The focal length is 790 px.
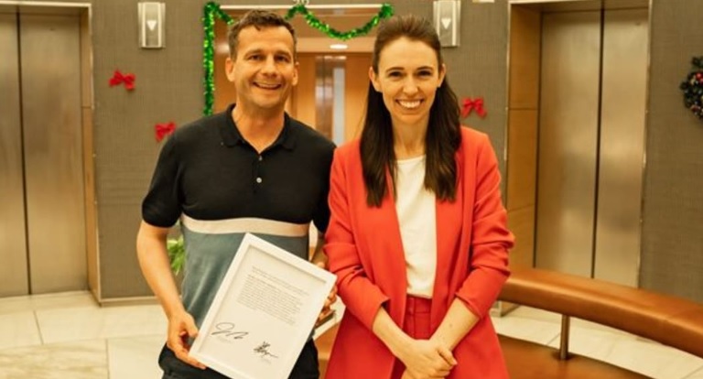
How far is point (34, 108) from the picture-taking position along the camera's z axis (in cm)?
684

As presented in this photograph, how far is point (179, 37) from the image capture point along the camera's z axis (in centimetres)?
641

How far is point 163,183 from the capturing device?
217 centimetres

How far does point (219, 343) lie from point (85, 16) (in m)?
5.13

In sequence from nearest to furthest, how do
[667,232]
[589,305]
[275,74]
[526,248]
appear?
[275,74]
[589,305]
[667,232]
[526,248]

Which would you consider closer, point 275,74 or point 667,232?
point 275,74

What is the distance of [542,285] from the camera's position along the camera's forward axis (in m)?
4.35

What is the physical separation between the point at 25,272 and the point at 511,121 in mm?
4412

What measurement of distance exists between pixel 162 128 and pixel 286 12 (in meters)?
1.39

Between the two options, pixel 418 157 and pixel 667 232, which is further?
pixel 667 232

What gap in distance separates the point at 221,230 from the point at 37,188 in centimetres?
537

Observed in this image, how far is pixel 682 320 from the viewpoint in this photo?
369 cm

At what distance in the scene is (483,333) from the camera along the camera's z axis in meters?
2.05

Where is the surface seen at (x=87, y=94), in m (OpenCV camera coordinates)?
(-2.22, -0.79, 6.64)

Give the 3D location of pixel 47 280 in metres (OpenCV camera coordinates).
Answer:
(-2.72, 0.81, 7.07)

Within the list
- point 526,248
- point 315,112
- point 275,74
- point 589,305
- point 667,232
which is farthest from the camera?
point 315,112

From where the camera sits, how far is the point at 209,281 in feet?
6.98

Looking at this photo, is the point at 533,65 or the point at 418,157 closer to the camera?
the point at 418,157

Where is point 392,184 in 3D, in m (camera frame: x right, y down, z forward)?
(0.11, -0.01, 2.05)

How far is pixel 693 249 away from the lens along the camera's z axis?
18.4 feet

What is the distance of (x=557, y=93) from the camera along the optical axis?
657 cm

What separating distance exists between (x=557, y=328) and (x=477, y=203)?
4596 millimetres

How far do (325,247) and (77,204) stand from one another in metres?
5.48
